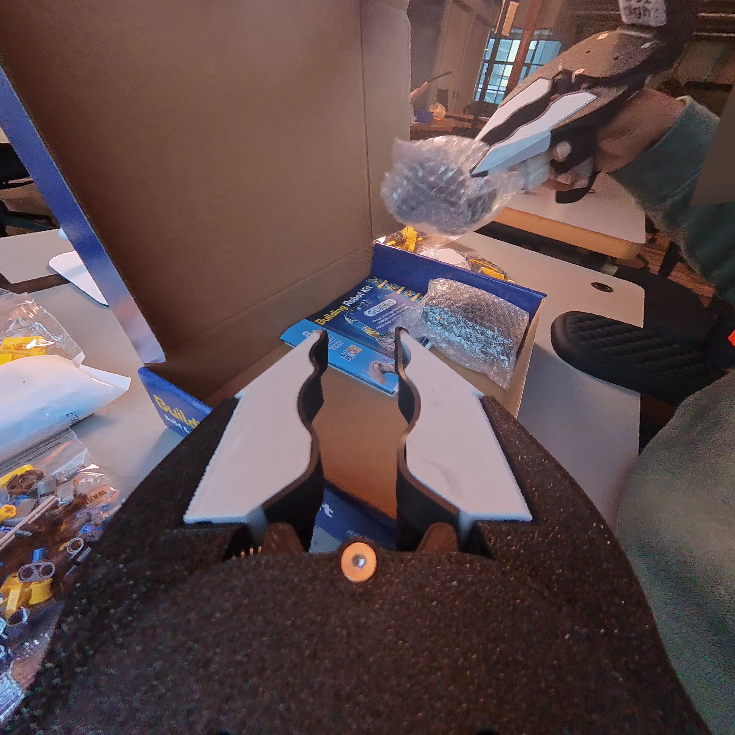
> What's the depth to the surface at (425, 2)? I need it in metres. Just the number.
3.715
> What's the depth to the surface at (199, 462)? I need it in metres. Just the number.
0.074
> What's the depth to the surface at (544, 112)? I need it in metres. Just the number.
0.258
> What's the depth to the surface at (611, 324)? I need it in metres. Just the number.
0.392
> What's the depth to the surface at (464, 497)? I need it in metres. Just the number.
0.067
> What's the depth to the surface at (547, 20)? I need it in metres. Just the number.
4.305
> Quick check: how far is the surface at (464, 497) from the surface at (611, 324)? I need it in metres. Just the number.
0.443
